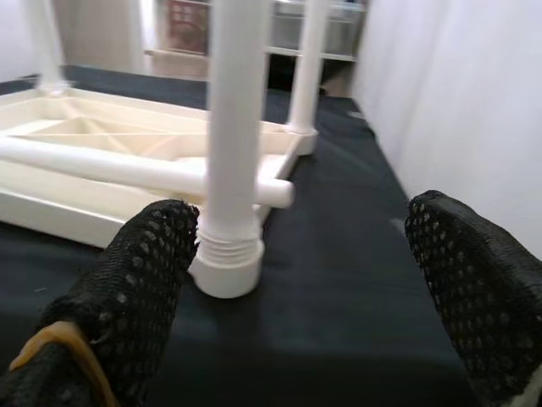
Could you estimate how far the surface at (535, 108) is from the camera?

10.1 inches

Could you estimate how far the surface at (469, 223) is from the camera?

2.9 inches

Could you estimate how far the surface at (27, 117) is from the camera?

21.5 inches

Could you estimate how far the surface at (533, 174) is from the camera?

9.8 inches

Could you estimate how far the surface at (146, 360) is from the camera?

2.5 inches

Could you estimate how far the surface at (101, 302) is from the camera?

2.2 inches

